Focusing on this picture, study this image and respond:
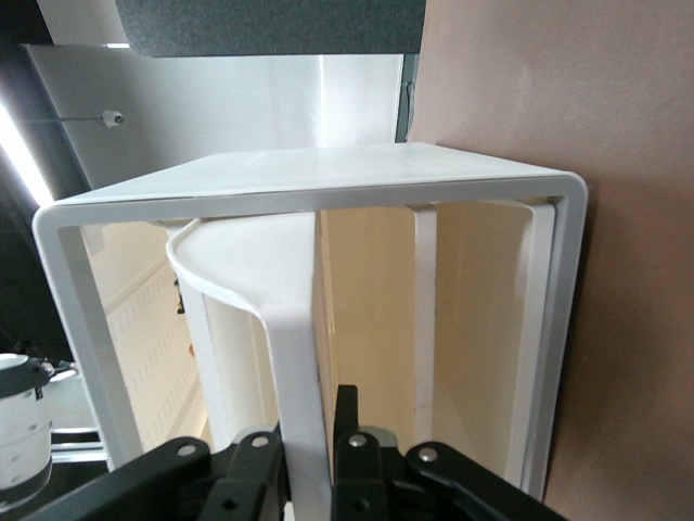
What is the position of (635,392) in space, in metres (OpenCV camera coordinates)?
(0.141, 0.063, 0.206)

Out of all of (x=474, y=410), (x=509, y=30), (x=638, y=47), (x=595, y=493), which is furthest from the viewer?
(x=474, y=410)

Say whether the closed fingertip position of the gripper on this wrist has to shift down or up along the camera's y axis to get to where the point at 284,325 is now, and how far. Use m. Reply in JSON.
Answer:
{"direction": "up", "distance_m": 0.046}

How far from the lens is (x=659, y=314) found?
19.0 cm

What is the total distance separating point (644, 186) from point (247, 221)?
0.19 metres

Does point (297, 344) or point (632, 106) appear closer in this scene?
point (297, 344)

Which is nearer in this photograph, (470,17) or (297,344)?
(297,344)

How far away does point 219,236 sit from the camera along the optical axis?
19.7 centimetres

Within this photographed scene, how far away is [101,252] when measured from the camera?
0.25 meters

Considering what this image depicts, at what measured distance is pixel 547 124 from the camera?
277mm

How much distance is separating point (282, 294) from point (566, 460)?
0.805 ft

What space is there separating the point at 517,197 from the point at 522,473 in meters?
0.20

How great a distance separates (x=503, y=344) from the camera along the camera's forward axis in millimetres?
301

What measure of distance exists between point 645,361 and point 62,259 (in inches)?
11.77

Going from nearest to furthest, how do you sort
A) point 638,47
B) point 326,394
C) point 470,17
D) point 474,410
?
point 326,394 → point 638,47 → point 474,410 → point 470,17

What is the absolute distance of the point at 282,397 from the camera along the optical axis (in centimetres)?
11.8

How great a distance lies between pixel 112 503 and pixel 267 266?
8.0 cm

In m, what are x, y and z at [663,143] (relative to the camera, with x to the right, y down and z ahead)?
(0.138, -0.054, 0.184)

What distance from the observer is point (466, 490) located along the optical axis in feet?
0.32

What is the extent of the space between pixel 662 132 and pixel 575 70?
82 mm

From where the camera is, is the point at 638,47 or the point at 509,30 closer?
the point at 638,47

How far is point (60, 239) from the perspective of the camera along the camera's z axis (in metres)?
0.22

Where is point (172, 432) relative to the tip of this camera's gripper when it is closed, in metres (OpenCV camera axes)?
(-0.134, 0.074, 0.176)

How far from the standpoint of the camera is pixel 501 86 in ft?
1.13

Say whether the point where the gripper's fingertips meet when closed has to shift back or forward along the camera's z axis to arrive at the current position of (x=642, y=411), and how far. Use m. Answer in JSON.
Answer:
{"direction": "forward", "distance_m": 0.038}

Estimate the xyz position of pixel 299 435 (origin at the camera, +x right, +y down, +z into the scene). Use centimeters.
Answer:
(-1.4, 4.9, 11.9)

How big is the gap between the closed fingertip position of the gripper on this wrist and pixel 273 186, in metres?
0.12
